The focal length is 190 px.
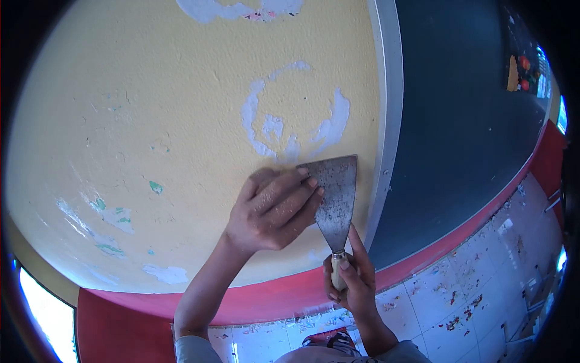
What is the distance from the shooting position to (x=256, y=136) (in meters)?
0.171

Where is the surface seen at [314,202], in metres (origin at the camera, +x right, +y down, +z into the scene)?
(0.026, 0.014, 0.196)

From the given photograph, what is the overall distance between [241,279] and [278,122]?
0.418 meters

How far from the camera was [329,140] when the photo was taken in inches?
7.48

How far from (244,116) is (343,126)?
99 mm

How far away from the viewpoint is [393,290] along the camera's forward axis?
134.9 cm

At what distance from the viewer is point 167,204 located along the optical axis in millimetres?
206

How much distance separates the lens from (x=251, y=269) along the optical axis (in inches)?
15.88

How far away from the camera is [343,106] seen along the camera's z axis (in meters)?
0.164

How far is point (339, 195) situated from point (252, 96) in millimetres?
146

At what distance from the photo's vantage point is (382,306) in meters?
1.289

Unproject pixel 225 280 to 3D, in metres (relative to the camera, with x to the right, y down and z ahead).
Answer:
(-0.094, 0.132, 0.235)

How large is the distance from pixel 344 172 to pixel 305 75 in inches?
4.65

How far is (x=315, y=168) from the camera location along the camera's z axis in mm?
207

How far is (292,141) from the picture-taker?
18.3 cm

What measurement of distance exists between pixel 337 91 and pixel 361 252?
194mm

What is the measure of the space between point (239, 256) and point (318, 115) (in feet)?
0.629

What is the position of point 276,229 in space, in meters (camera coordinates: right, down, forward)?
(-0.013, 0.038, 0.173)
